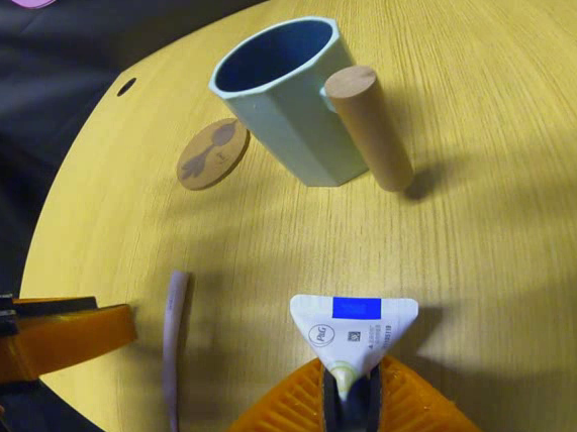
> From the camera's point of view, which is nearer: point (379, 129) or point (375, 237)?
point (379, 129)
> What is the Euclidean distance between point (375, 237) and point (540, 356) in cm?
approx. 11.8 cm
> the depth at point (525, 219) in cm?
approx. 13.9 cm
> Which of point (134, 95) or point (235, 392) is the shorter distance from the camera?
point (235, 392)
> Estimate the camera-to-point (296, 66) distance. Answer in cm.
approx. 18.9 cm
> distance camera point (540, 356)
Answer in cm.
approx. 10.5 cm
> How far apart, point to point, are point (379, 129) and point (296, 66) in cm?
approx. 10.3 cm
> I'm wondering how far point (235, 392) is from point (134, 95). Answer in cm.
approx. 53.4 cm
